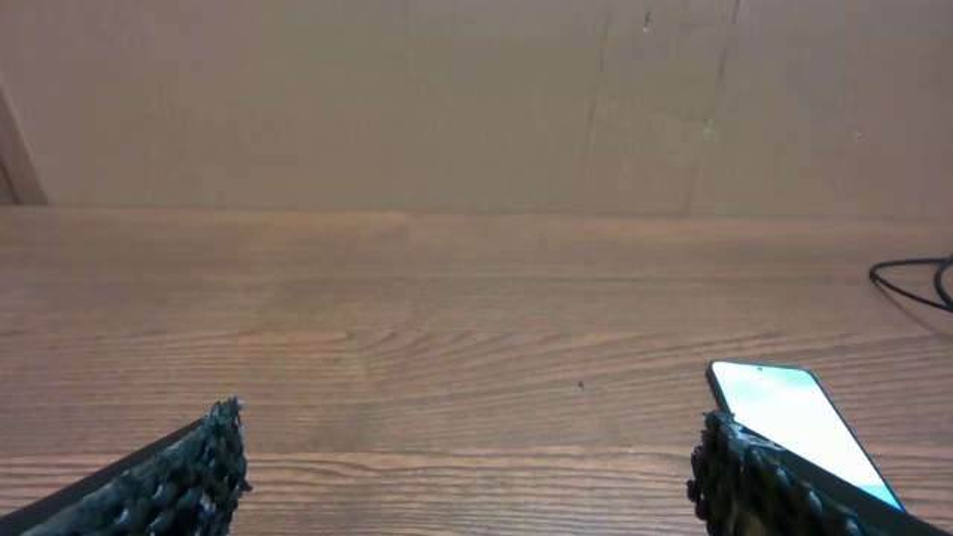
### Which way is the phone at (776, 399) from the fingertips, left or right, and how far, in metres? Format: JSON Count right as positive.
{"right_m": 0.207}

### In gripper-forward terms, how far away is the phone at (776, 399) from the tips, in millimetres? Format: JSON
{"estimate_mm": 188}

